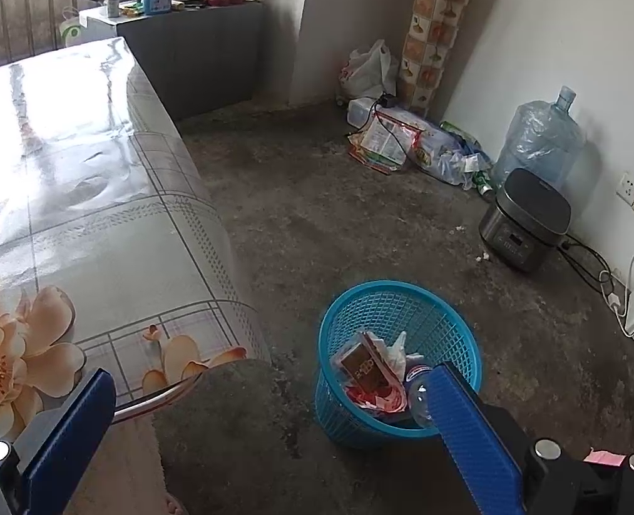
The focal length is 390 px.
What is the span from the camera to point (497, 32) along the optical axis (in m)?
1.211

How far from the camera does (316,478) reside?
57.5cm

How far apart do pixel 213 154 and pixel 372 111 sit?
0.598 m

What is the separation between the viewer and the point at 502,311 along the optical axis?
0.917m

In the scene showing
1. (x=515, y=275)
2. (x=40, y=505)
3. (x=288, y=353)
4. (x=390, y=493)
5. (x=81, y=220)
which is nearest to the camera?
(x=40, y=505)

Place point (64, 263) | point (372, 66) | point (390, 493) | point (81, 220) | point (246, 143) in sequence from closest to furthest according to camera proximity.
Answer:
point (64, 263)
point (81, 220)
point (390, 493)
point (246, 143)
point (372, 66)

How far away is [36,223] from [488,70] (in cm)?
160.9

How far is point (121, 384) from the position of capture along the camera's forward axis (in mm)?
159

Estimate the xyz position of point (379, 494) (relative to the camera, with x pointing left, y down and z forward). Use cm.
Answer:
(-12.1, 40.9, 57.2)

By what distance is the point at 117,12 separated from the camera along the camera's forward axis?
87.7cm

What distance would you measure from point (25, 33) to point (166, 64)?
4.836ft

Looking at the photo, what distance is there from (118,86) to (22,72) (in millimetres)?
193

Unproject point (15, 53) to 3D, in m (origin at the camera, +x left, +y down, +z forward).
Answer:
(1.736, -1.248, 1.508)

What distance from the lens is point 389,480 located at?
592 mm

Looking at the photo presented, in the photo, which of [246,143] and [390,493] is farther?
[246,143]

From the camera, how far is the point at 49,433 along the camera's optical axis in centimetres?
6.6

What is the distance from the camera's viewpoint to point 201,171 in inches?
41.44

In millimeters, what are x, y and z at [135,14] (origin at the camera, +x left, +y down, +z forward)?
(516, -737, 887)

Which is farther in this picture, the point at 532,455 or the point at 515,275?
the point at 515,275

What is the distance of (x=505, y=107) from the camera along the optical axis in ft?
4.406

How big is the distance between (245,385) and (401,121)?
3.464 feet

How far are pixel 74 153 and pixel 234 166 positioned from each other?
33.23 inches

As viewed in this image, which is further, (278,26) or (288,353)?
(278,26)
